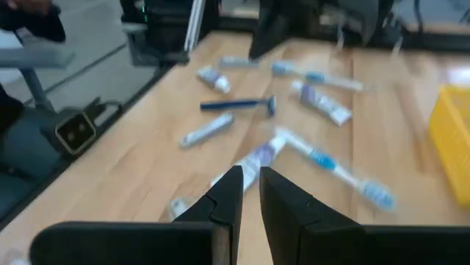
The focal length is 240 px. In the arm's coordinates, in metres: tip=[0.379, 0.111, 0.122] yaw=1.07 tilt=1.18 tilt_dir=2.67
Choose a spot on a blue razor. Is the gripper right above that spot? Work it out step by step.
Blue razor: at (239, 104)
Going straight down, the gripper lands: below the image
Error right in the image ≈ -0.010 m
Error up in the image ≈ 0.234 m
Image right, in the arm's axes = (cos(yaw), sin(yaw)) = (cos(1.07), sin(1.07)) = (0.480, 0.877)
Image up, in the arm's axes = (-sin(yaw), cos(yaw)) = (-0.877, 0.480)
Move = error right · image right + error up · image up = -0.010 · (0.480, 0.877) + 0.234 · (-0.877, 0.480) = (-0.210, 0.104) m
Goal = tip + move = (0.379, 0.111) + (-0.210, 0.104) = (0.169, 0.215) m
Length of the move = √((-0.210)² + 0.104²) = 0.234 m
Lined up (within 0.02 m)? 0.234 ≥ 0.02, so no
